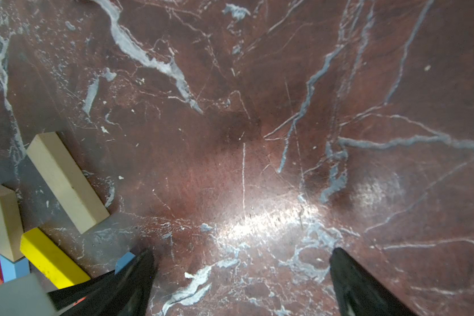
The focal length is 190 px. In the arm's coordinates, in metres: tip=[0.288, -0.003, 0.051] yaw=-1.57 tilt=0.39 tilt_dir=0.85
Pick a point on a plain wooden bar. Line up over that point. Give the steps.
Plain wooden bar: pixel (55, 163)
Going straight down, the gripper lands at: (260, 212)
Offset right in the image ≈ -0.183 m
Offset up in the image ≈ 0.020 m
Image right, in the arm's axes = (cos(yaw), sin(yaw)) = (cos(-1.57), sin(-1.57)) = (0.001, -1.000)
Image up, in the arm's axes = (-sin(yaw), cos(yaw)) = (1.000, 0.001)
Move = offset right * image right + offset up * image up = -0.183 * (0.001, -1.000) + 0.020 * (1.000, 0.001) = (0.020, 0.183) m
Target = tip + move = (0.288, -0.003) + (0.020, 0.183) = (0.308, 0.180) m
Distance to move = sqrt(0.020^2 + 0.183^2) = 0.184 m
Already lined up (within 0.02 m)? 0.184 >= 0.02, so no
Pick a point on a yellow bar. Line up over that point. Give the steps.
Yellow bar: pixel (39, 250)
Going straight down, the gripper lands at: (260, 212)
Offset right in the image ≈ -0.249 m
Offset up in the image ≈ -0.083 m
Image right, in the arm's axes = (cos(yaw), sin(yaw)) = (cos(-1.57), sin(-1.57)) = (0.001, -1.000)
Image up, in the arm's axes = (-sin(yaw), cos(yaw)) = (1.000, 0.001)
Move = offset right * image right + offset up * image up = -0.249 * (0.001, -1.000) + (-0.083) * (1.000, 0.001) = (-0.083, 0.249) m
Target = tip + move = (0.288, -0.003) + (-0.083, 0.249) = (0.205, 0.246) m
Distance to move = sqrt((-0.083)^2 + 0.249^2) = 0.262 m
Already lined up (within 0.02 m)? 0.262 >= 0.02, so no
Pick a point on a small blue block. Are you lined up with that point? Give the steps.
Small blue block: pixel (15, 270)
Going straight down, the gripper lands at: (260, 212)
Offset right in the image ≈ -0.317 m
Offset up in the image ≈ -0.129 m
Image right, in the arm's axes = (cos(yaw), sin(yaw)) = (cos(-1.57), sin(-1.57)) = (0.001, -1.000)
Image up, in the arm's axes = (-sin(yaw), cos(yaw)) = (1.000, 0.001)
Move = offset right * image right + offset up * image up = -0.317 * (0.001, -1.000) + (-0.129) * (1.000, 0.001) = (-0.129, 0.317) m
Target = tip + move = (0.288, -0.003) + (-0.129, 0.317) = (0.159, 0.314) m
Distance to move = sqrt((-0.129)^2 + 0.317^2) = 0.342 m
Lined up (within 0.02 m)? 0.342 >= 0.02, so no
